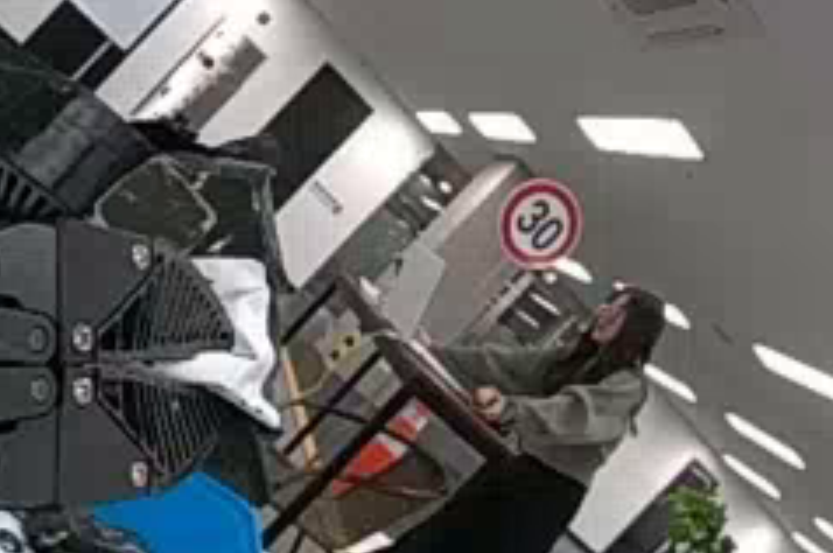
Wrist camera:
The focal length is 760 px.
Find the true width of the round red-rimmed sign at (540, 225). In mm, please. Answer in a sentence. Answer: Measured across, the round red-rimmed sign at (540, 225) comes to 449 mm.
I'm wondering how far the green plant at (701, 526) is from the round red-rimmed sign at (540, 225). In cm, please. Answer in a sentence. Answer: The real-world distance between the round red-rimmed sign at (540, 225) and the green plant at (701, 526) is approximately 375.5 cm.
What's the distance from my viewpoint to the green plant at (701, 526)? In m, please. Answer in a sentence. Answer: The camera sees the green plant at (701, 526) at a depth of 6.621 m.
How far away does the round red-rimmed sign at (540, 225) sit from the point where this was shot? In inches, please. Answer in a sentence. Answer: The distance from the camera to the round red-rimmed sign at (540, 225) is 159.4 in.
